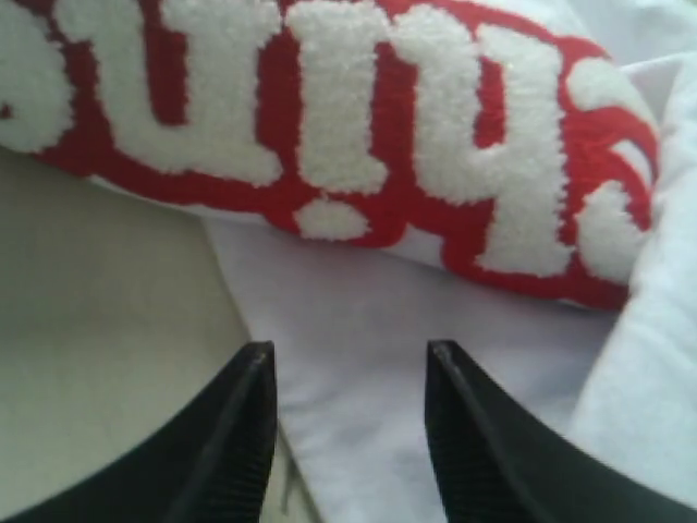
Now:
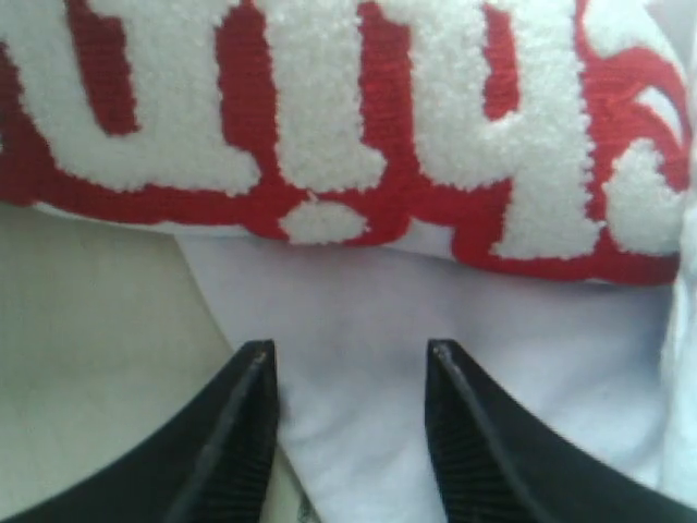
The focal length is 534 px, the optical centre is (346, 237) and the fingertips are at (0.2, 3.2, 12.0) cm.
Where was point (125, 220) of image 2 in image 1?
[165, 199]
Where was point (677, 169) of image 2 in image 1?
[643, 211]
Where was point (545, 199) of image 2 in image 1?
[522, 221]
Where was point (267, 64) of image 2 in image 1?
[297, 83]
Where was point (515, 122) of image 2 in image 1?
[500, 152]
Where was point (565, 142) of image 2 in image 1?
[543, 174]
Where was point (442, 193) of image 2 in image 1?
[434, 205]
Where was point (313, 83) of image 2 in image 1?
[333, 101]
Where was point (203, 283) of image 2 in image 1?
[223, 263]
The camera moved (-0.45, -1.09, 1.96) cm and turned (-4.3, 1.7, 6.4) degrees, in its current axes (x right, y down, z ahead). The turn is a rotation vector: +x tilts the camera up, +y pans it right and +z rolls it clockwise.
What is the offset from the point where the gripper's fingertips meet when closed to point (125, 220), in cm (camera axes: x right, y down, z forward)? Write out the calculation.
In image 1: (165, 199)
Lens distortion: small
Without the rotation = (165, 199) rotated by (4.3, -1.7, -6.4) degrees = (140, 180)
Shift in y = 180 - 220 = -40 px
Pixels from centre = 180 - 237 = -57 px
Depth = (focal length * move down - pixels from centre * move ahead) / shift = (534 * (-1.09) - (-57) * 1.96) / (-40) = (-582.06 - (-111.72)) / (-40) = -470.34 / (-40) = 11.8 cm
Right of the camera = (x - centre x) * depth / focal length = (125 - 346) * 11.8 / 534 = -4.9 cm
Down from the camera = (y - centre y) * depth / focal length = (220 - 237) * 11.8 / 534 = -0.4 cm
Offset = (right, down, depth) - fingertips = (-4.9, -0.4, 11.8) - (0.2, 3.2, 12.0) = (-5.1, -3.6, -0.2) cm
Is that point where the fingertips would close? no
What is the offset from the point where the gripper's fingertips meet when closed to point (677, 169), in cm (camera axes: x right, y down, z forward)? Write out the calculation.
In image 1: (643, 211)
Lens distortion: small
Without the rotation = (643, 211) rotated by (4.3, -1.7, -6.4) degrees = (618, 139)
Shift in x = 618 - 677 = -59 px
Pixels from centre = 618 - 346 = 272 px
Depth = (focal length * move right - pixels from centre * move ahead) / shift = (534 * (-0.45) - 272 * 1.96) / (-59) = (-240.3 - 533.12) / (-59) = -773.42 / (-59) = 13.1 cm
Right of the camera = (x - centre x) * depth / focal length = (677 - 346) * 13.1 / 534 = 8.1 cm
Down from the camera = (y - centre y) * depth / focal length = (169 - 237) * 13.1 / 534 = -1.7 cm
Offset = (right, down, depth) - fingertips = (8.1, -1.7, 13.1) - (0.2, 3.2, 12.0) = (7.9, -4.9, 1.1) cm
Is that point where the fingertips would close? no
